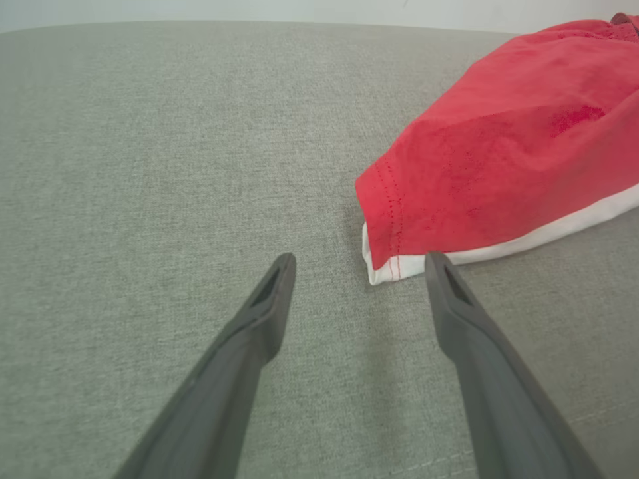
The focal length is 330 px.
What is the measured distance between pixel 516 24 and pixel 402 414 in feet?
2.52

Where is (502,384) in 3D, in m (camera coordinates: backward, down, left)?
(-0.061, 0.030, -0.037)

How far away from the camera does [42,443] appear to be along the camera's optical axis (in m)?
0.12

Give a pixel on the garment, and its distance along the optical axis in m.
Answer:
[528, 147], 0.164 m

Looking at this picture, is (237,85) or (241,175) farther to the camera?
(237,85)

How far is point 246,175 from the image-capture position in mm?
194

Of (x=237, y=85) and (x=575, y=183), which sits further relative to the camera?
(x=237, y=85)

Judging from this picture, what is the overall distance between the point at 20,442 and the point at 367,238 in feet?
0.49

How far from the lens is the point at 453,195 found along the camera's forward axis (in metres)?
0.15

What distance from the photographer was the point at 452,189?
0.503 ft

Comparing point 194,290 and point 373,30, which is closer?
point 194,290

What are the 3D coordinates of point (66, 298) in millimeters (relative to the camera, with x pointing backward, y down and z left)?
(-148, 26, 110)

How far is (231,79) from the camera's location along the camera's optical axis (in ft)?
0.85

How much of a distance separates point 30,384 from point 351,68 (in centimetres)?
28.9

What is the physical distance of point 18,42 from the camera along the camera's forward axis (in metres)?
0.31

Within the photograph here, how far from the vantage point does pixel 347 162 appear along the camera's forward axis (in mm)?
203

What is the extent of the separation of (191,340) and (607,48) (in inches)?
14.89

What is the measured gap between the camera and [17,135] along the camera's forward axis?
213 mm
